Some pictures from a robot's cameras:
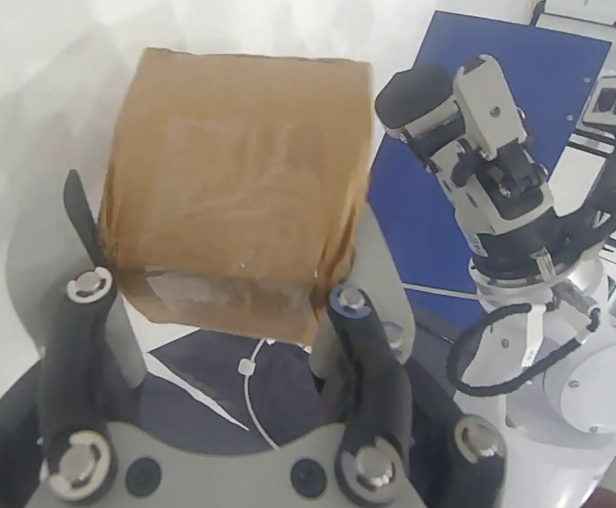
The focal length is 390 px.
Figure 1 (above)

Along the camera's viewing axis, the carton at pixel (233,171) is 3.9 inches out.
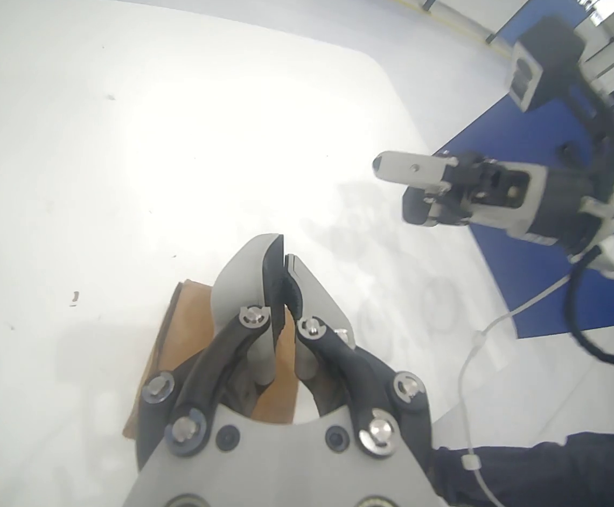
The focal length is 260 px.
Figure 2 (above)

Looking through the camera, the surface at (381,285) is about 12.2 inches away.
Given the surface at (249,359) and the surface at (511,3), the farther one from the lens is the surface at (511,3).
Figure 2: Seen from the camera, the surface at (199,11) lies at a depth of 54.1 inches.
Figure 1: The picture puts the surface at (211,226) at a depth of 3.9 inches.
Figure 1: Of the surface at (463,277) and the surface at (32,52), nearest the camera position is the surface at (32,52).
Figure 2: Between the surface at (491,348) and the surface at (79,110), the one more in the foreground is the surface at (79,110).
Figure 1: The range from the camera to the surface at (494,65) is 7.6 inches.
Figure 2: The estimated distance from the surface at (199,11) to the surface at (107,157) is 70.1 inches.
